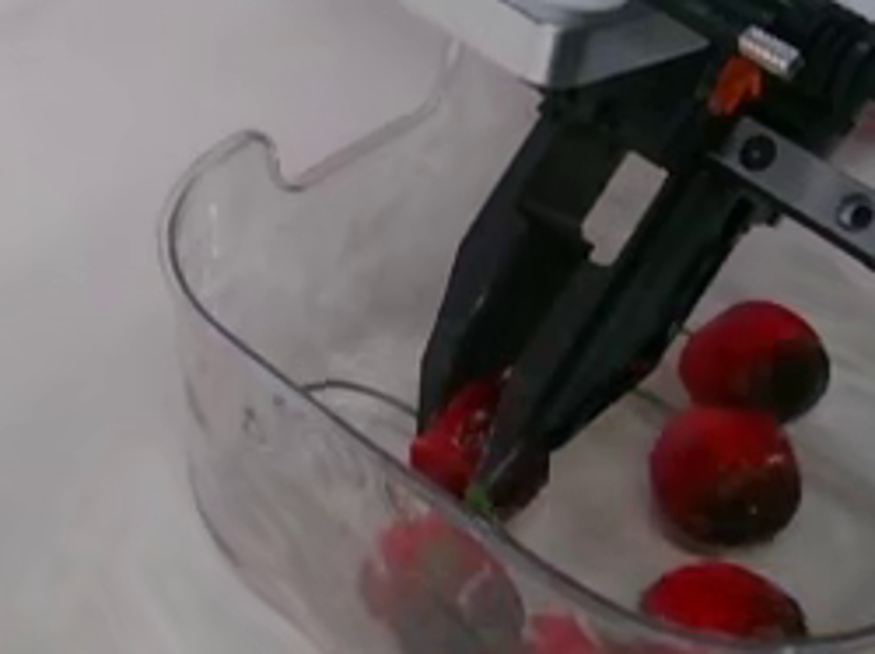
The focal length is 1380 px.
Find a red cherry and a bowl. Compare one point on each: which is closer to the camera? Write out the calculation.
Red cherry: at (726, 466), depth: about 26.9 cm
Bowl: at (313, 340), depth: about 31.1 cm
Comparison: 26.9 < 31.1
Closer to the camera: red cherry
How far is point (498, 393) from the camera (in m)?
0.28
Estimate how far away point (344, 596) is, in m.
0.25
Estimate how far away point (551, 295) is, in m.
0.28
